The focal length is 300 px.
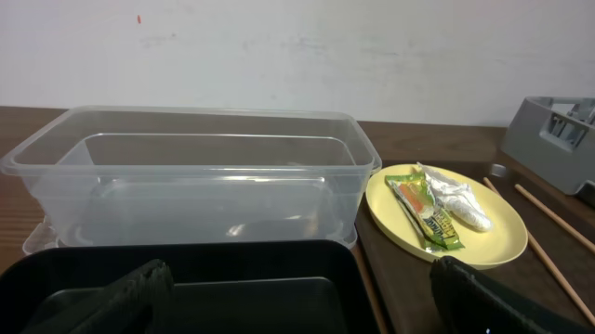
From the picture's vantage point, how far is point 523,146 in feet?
1.71

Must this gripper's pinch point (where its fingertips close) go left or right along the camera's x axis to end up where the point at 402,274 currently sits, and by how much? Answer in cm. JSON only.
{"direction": "right", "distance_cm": 10.2}

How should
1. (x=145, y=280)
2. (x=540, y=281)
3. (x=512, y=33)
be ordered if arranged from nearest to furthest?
(x=145, y=280), (x=540, y=281), (x=512, y=33)

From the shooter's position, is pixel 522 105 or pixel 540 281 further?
pixel 522 105

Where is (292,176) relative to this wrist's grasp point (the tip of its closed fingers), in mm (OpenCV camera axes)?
(-5, -26, 170)

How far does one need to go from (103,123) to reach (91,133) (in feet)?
0.05

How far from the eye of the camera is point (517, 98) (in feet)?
2.08

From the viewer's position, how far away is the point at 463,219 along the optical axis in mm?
365

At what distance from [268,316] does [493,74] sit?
24.64 inches

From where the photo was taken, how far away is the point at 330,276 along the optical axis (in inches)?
10.89

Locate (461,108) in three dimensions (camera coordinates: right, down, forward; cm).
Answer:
(34.1, -12.6, 63.2)

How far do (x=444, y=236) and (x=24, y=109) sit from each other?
71.1 cm

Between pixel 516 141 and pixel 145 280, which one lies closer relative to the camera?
pixel 145 280

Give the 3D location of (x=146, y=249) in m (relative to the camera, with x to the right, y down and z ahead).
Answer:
(-0.126, 0.067, 0.246)

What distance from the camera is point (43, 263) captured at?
0.23m

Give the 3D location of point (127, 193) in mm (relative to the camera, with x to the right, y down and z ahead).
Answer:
(-147, 22, 257)

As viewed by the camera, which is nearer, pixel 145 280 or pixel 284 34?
pixel 145 280

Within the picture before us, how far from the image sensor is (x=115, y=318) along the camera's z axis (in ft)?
0.23

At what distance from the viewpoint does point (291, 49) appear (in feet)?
1.77

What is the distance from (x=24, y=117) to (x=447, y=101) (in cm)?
78.8

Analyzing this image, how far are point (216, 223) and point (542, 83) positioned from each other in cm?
70.8

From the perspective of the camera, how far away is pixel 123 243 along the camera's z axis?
289mm

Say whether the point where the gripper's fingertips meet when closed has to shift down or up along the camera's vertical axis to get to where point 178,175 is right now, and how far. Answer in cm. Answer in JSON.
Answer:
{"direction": "up", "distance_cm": 2.7}

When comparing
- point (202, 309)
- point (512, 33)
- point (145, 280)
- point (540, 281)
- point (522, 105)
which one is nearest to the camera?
point (145, 280)

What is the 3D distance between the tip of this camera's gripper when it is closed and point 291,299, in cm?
18.4

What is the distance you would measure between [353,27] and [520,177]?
14.38 inches

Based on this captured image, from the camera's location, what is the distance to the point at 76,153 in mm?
317
